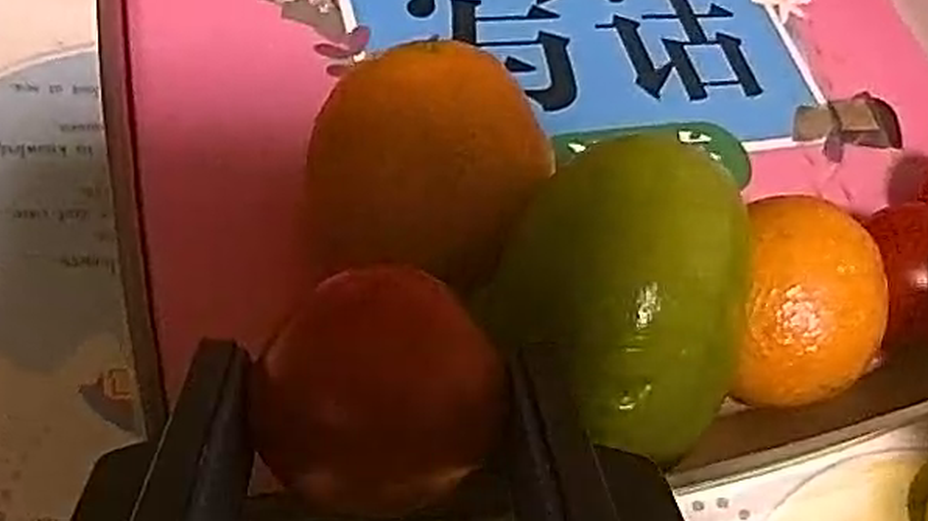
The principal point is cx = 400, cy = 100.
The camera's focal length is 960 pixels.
What translation vector, in inches, points from the camera to the mandarin? Axes: x right, y down, z forward. Answer: (2.8, 1.2, 5.9)
Determine the 3D coordinates of the red apple in the camera frame, defined as x right, y down, z forward, and express them in inches. Answer: (0.0, 1.2, 4.2)
